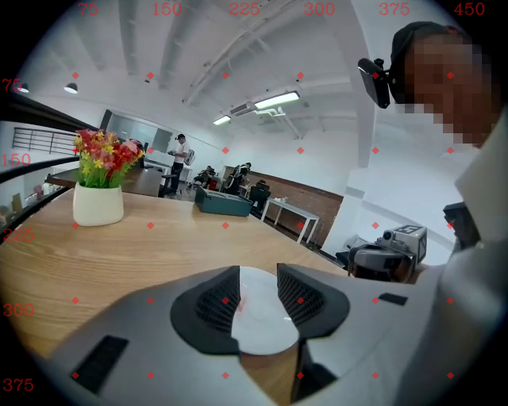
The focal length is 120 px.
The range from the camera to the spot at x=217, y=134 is 16.8 feet.
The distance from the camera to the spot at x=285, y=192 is 11.7 feet.
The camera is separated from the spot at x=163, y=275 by 0.5 feet.
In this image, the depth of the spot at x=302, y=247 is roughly 1.4 feet.
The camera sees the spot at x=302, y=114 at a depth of 8.4 feet.
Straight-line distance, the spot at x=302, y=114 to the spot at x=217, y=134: 13.5 feet.
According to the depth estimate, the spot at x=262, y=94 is 8.3 feet from the camera.
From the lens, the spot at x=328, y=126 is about 8.4 feet away.
